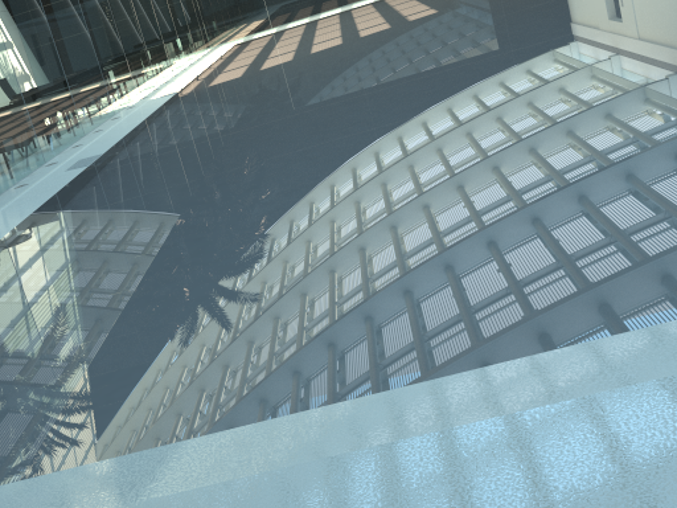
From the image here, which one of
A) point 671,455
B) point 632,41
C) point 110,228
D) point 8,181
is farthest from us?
point 8,181

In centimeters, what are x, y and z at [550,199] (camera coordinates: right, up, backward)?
(113, 28, -641)

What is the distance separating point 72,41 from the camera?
66.4ft

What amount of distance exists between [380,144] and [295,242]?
115 inches

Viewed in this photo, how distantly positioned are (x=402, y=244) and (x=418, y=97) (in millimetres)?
5964

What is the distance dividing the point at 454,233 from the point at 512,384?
2.35m

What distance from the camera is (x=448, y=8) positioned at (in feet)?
78.6

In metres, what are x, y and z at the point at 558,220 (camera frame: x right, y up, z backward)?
(1.09, 0.16, -5.94)

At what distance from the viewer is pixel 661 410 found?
3.41 metres

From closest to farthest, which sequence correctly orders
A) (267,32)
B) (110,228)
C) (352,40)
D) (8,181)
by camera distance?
(110,228), (8,181), (352,40), (267,32)

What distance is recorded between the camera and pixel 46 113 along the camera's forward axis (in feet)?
57.0

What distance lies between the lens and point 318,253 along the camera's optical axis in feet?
21.9

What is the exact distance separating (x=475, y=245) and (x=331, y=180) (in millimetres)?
3078

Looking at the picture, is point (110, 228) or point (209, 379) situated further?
point (110, 228)

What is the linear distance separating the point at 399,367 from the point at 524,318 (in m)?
0.55

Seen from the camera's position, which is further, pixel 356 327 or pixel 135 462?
pixel 356 327

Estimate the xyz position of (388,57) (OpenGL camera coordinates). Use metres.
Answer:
(0.69, 2.84, -17.43)

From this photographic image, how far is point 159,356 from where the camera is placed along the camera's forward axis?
5497 millimetres

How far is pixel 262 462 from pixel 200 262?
359 cm

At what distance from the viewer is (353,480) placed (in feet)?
11.4

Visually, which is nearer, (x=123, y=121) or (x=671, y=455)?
(x=671, y=455)

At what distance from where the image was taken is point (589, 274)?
4.96 meters

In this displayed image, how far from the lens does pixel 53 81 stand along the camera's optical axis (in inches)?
719
